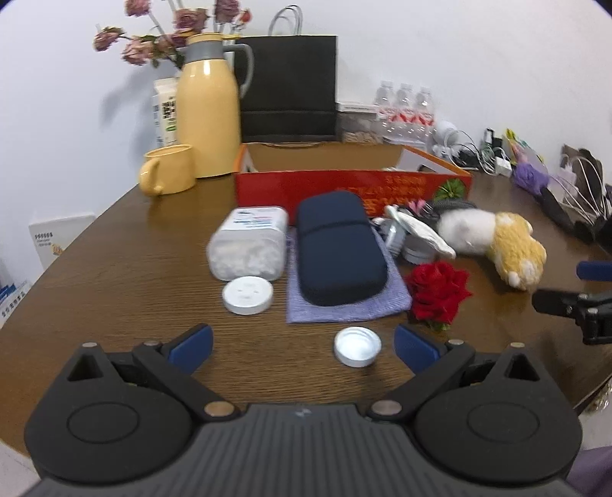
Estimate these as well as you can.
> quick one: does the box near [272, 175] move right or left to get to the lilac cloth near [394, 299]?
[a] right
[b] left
a
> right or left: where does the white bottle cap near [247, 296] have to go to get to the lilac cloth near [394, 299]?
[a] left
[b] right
b
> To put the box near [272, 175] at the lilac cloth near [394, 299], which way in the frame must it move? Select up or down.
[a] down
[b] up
a
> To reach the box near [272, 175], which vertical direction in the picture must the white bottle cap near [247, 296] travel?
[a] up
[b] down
a
